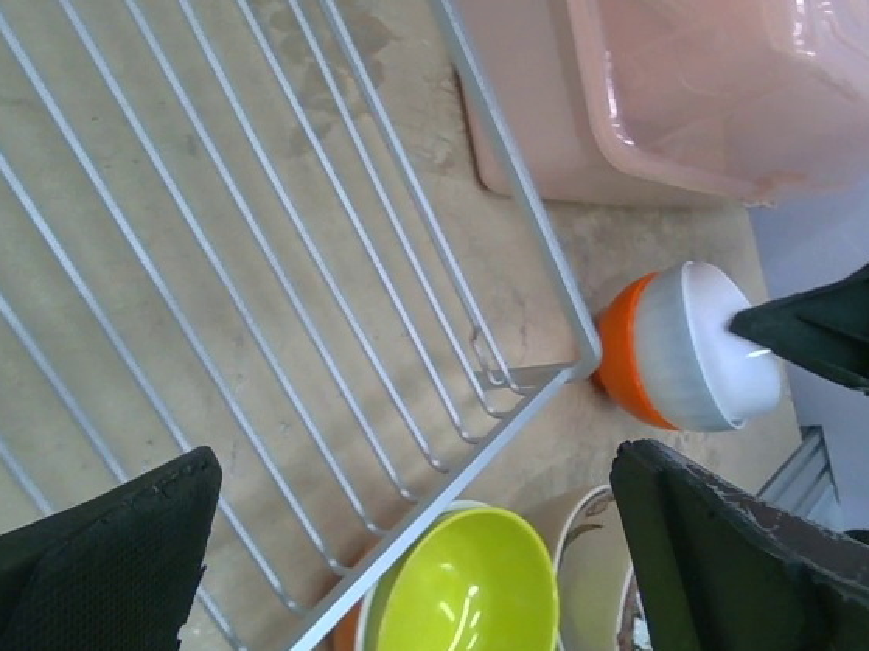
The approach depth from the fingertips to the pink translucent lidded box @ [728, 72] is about 22.3cm.
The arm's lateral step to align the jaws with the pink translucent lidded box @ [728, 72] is 13.3cm to the right.
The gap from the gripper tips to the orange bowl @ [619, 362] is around 31.9cm.
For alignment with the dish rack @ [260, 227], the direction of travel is left.
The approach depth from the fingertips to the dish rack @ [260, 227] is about 17.8cm.
